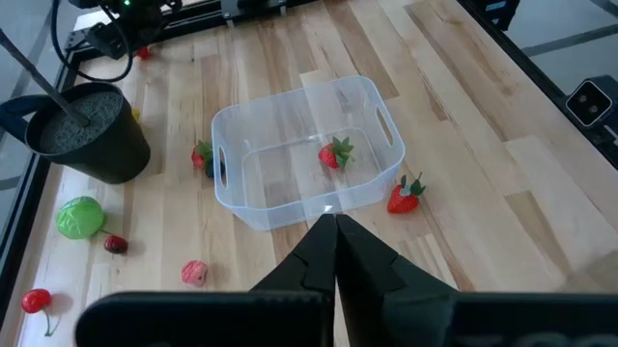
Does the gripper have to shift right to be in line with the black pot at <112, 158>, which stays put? nope
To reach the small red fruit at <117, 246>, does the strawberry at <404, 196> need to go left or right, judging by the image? left
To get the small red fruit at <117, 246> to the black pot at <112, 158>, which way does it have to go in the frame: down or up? up
